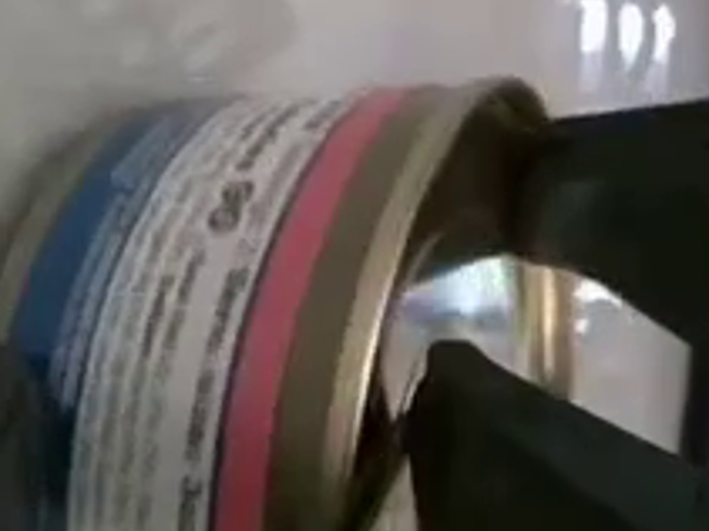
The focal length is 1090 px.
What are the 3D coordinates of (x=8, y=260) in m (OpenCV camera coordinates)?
(-0.039, 0.000, 0.118)

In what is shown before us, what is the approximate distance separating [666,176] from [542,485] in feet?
0.261

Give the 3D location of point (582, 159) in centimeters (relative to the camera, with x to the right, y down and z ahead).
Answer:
(2.9, -1.4, 15.5)

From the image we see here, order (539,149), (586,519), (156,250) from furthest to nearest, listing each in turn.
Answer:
(539,149), (156,250), (586,519)

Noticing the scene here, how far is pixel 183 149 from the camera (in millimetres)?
120

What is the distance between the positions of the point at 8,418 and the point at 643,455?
4.8 centimetres

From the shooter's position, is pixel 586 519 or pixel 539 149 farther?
pixel 539 149

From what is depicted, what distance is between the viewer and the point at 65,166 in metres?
0.125

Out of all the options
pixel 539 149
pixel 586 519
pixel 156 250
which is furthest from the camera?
pixel 539 149

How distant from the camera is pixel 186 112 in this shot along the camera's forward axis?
0.425 ft

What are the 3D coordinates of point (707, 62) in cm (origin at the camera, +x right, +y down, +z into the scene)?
(14.1, -8.5, 48.4)

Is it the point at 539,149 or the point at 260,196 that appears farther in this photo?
the point at 539,149

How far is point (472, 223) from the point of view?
0.449ft

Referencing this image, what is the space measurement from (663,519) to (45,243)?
70 mm

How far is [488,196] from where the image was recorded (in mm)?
142

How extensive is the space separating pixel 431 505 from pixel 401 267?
0.073 feet

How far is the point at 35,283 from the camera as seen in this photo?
114 millimetres

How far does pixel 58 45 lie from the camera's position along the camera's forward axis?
0.410ft

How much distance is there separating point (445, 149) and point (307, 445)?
3.5 centimetres

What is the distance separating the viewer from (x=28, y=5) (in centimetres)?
11.9

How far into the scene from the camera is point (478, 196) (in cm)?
13.7

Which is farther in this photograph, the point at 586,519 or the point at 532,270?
the point at 532,270
